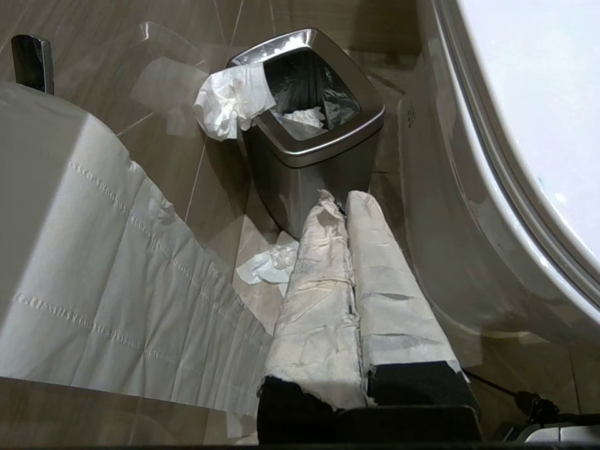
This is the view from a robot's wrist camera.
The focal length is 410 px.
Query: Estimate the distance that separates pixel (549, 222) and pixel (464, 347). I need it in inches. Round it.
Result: 18
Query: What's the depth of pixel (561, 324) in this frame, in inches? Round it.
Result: 14
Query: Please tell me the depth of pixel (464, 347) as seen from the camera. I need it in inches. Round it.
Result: 27
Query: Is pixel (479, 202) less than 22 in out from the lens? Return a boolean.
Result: True
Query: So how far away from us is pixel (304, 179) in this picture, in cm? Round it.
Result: 58
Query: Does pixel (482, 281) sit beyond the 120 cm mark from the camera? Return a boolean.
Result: False
